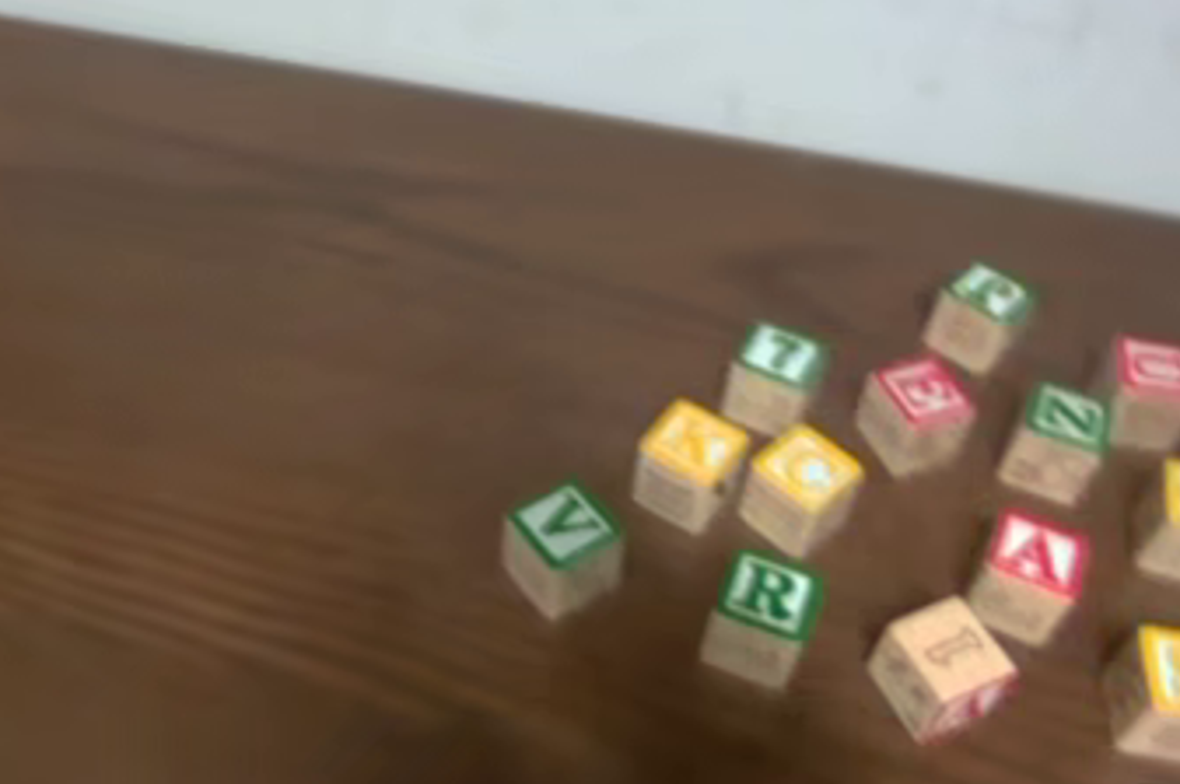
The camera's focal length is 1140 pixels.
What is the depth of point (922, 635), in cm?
36.0
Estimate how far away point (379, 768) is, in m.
0.357
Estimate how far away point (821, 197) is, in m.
0.554
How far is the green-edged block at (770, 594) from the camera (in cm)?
36.1
